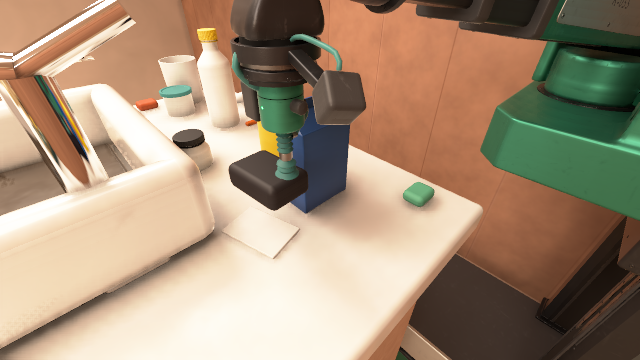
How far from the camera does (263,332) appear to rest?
270mm

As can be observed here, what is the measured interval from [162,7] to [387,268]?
275.0 cm

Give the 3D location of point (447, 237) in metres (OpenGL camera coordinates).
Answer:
(0.170, -0.077, -0.370)

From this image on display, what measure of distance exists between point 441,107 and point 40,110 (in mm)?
1112

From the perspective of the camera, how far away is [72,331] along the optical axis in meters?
0.270

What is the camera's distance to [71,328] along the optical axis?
0.273 m

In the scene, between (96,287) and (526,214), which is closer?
(96,287)

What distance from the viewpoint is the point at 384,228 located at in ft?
1.257

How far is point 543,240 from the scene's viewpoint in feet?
3.247

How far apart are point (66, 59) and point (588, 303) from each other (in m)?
1.197

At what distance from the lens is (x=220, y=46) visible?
211.7 cm

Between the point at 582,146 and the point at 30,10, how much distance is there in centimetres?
279.1

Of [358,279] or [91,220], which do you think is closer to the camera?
[91,220]

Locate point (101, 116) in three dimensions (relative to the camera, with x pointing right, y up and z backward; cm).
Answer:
(-39.0, 11.3, -49.5)

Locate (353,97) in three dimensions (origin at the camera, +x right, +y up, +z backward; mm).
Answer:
(19, 46, -154)

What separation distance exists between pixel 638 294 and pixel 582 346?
0.520 ft

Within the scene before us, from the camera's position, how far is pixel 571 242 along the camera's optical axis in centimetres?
92.8

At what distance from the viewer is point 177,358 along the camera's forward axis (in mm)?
251

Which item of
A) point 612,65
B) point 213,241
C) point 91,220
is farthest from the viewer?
point 612,65

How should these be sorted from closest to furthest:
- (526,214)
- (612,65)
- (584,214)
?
(612,65) < (584,214) < (526,214)

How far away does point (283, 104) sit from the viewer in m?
0.226

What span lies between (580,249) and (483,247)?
31.3cm

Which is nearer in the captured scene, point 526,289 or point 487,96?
point 487,96
